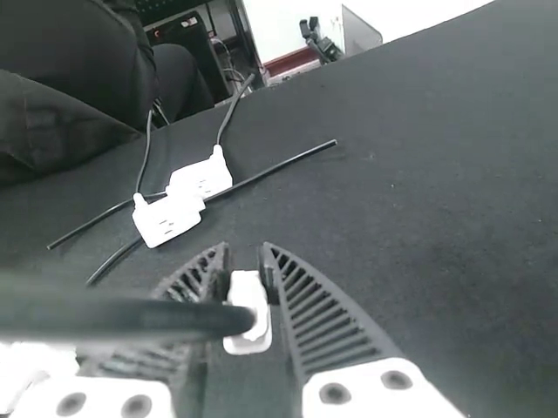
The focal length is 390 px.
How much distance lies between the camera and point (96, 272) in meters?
0.33

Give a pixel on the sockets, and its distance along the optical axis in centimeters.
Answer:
[184, 200], 32.3 centimeters

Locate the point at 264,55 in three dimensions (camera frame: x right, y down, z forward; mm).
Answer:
(-33, -528, 1412)

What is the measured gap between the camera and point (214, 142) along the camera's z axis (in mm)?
399

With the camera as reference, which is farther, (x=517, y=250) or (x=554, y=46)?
(x=554, y=46)

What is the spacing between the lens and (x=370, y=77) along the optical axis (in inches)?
15.48

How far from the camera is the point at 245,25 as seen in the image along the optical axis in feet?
4.55

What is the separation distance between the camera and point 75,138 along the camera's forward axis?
404mm

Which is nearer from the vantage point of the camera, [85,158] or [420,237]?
[420,237]

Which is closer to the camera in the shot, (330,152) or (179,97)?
(330,152)

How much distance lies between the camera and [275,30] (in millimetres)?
1360

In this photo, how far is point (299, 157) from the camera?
34.6 cm

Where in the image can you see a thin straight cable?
(279, 166)

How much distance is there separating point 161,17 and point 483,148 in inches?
54.12

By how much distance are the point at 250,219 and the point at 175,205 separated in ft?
0.20

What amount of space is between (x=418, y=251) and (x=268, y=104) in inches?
9.04

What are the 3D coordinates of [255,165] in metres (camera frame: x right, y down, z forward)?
(-0.017, -0.035, 0.361)

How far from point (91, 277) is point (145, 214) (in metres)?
0.07

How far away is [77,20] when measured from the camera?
41.4 centimetres
